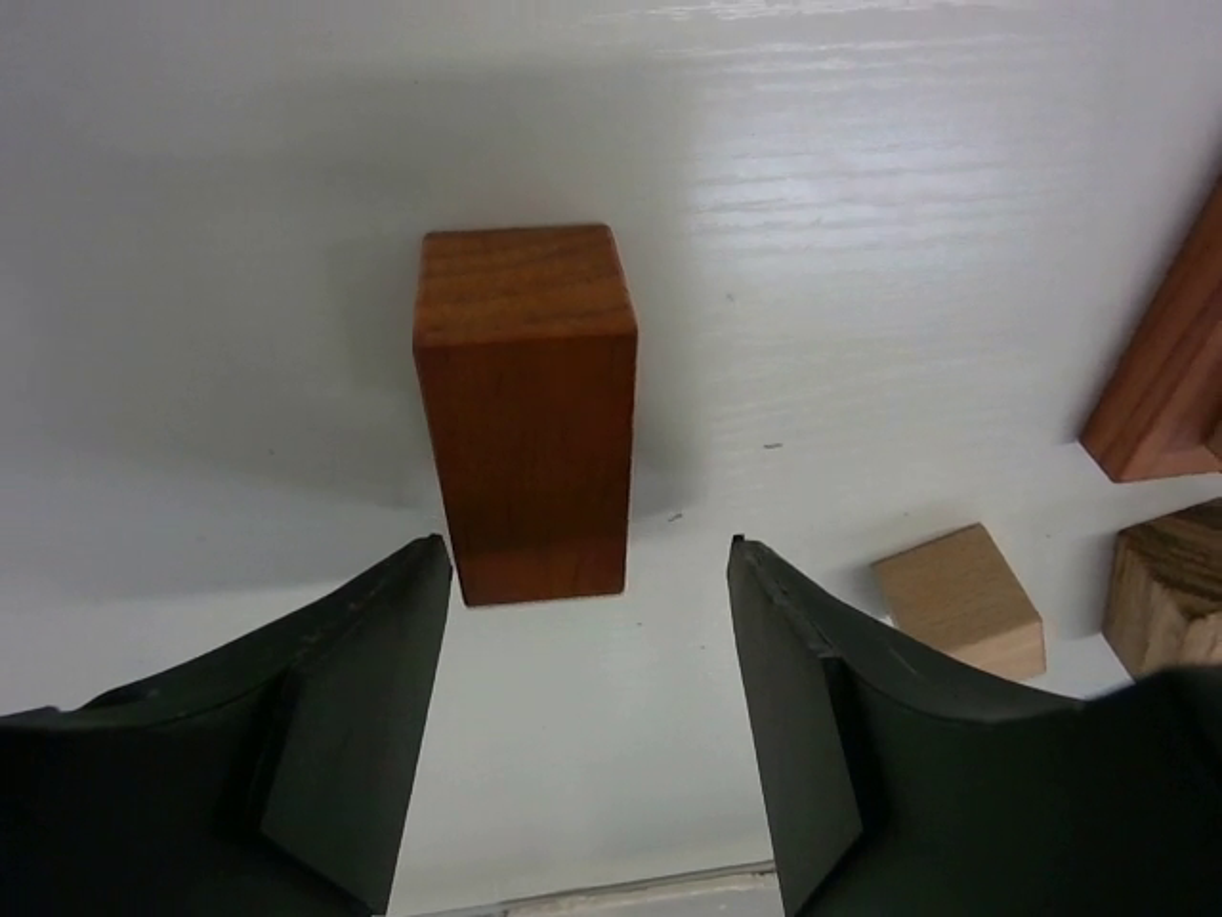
[request] After a quarter turn to the left, which edge would the small tan cube @ 957,597 be closer to, the bottom or top?
[reply] top
[request] Would the left arm have the shorter reach to the small tan cube @ 957,597, if arms stood at the photo's left and right edges?
[reply] no
[request] If you cropped rows off the bottom of the photo one at a time, which of the small tan cube @ 957,597 or the reddish-brown block @ 524,310 would disappear first?
[reply] the small tan cube
[request] Starting at the camera, which would the arm touch after the longer straight move, the reddish-brown block @ 524,310 or the small tan cube @ 957,597?
[reply] the small tan cube
